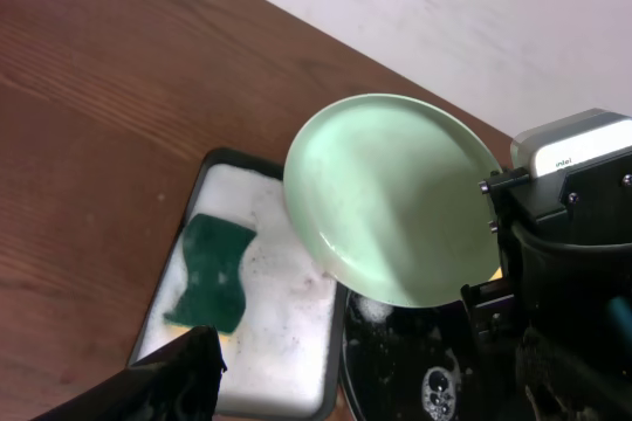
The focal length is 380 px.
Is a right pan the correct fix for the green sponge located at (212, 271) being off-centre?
No
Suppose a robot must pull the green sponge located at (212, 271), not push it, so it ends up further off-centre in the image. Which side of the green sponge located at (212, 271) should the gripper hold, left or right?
Left
